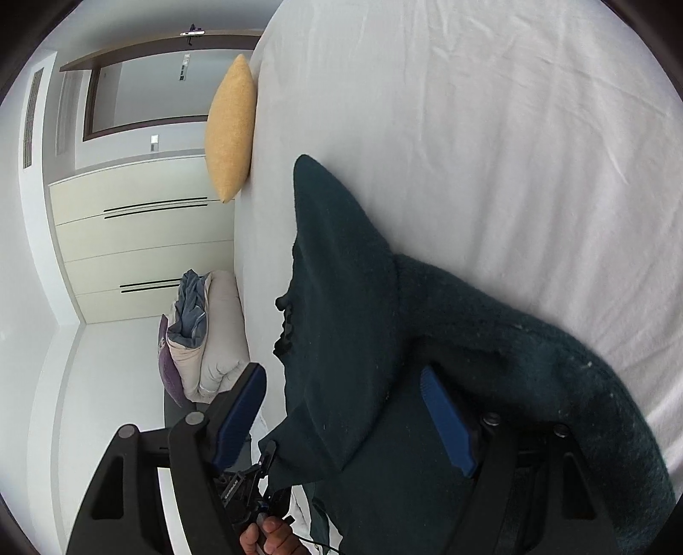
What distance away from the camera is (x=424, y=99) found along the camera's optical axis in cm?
9.5

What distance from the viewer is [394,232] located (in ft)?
0.45

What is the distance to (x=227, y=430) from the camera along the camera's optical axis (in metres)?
0.07

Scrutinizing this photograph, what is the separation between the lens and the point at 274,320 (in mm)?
505

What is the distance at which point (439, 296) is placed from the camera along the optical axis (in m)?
0.11

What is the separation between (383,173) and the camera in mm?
136

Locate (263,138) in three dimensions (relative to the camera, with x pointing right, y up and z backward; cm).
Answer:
(-16.7, 33.1, -45.9)

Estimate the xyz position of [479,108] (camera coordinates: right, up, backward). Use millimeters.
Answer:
(53, 73, -72)

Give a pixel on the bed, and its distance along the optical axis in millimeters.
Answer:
[491, 128], 71 millimeters

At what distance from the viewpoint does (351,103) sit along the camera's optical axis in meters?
0.15

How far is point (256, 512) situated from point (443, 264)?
44.3 cm

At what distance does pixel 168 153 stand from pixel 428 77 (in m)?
2.56

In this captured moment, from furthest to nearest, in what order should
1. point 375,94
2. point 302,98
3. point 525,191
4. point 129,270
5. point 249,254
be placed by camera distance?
point 129,270
point 249,254
point 302,98
point 375,94
point 525,191

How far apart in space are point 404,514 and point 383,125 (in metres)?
0.27

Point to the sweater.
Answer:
(350, 320)

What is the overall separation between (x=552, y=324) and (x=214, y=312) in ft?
4.67

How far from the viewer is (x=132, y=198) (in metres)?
1.62

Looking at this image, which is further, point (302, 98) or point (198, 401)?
point (198, 401)

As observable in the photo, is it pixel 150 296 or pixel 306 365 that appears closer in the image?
pixel 306 365
